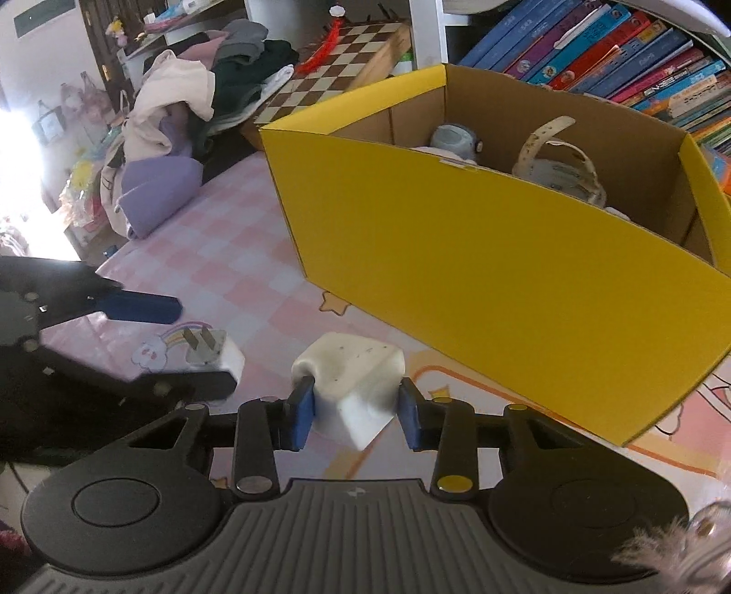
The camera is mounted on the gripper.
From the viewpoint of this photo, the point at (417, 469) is six inches away.
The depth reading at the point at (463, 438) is three inches.
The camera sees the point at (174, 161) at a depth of fourteen inches.
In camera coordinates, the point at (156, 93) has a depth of thirteen inches.
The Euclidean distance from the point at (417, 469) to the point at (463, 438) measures four inches.
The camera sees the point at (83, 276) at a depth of six inches.
